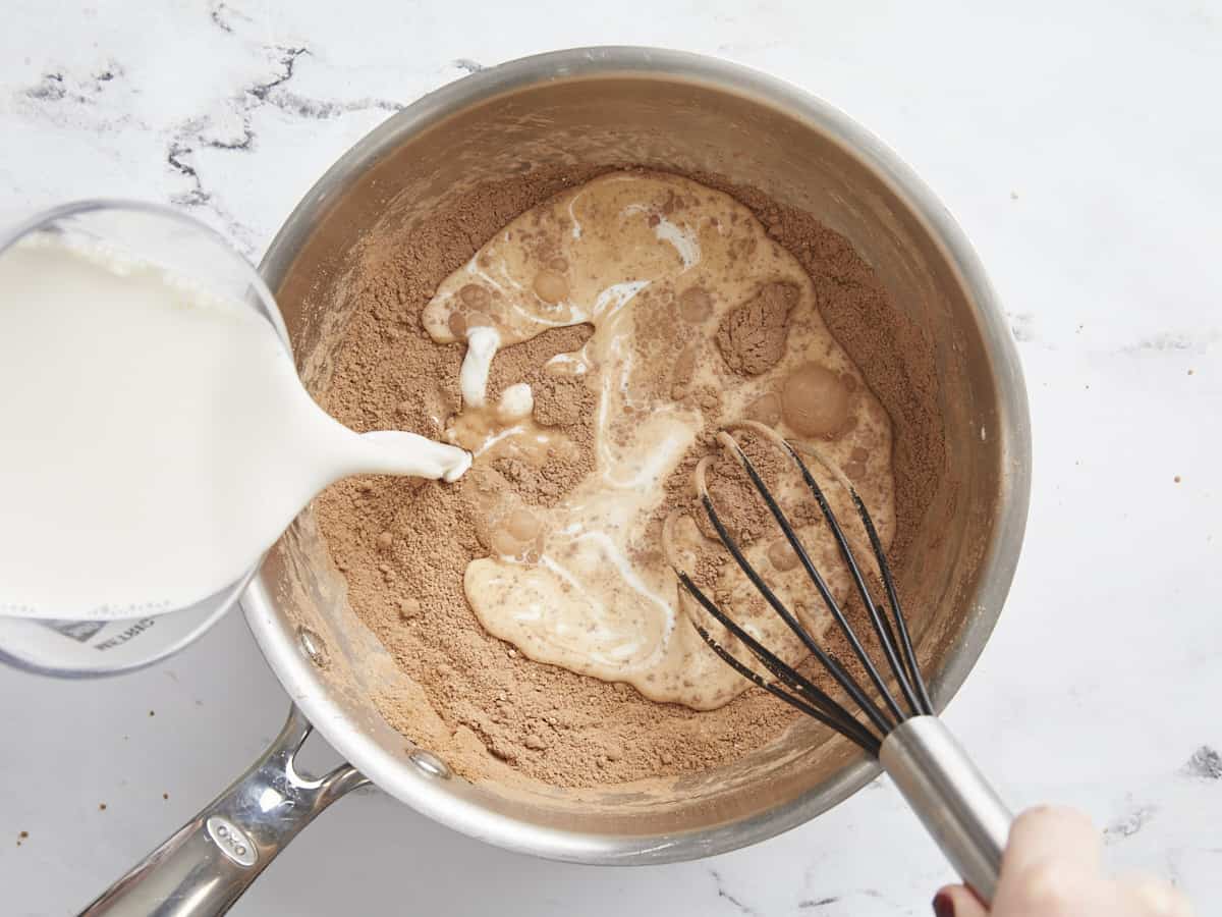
Range to the whisk near x=879, y=719? Report lengths in cm. -> 35.7
